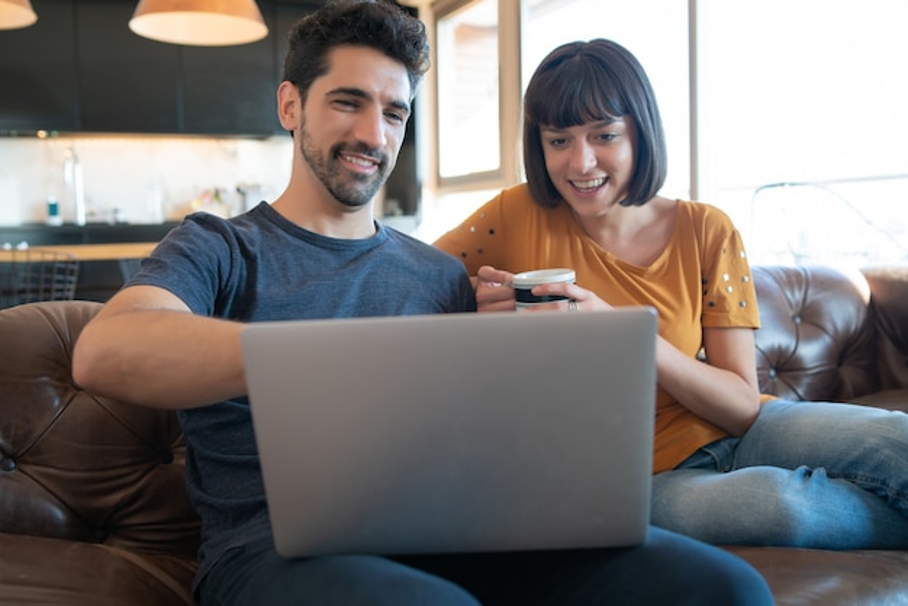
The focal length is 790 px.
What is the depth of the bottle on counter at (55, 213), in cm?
528.7
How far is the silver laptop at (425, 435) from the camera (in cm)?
73.0
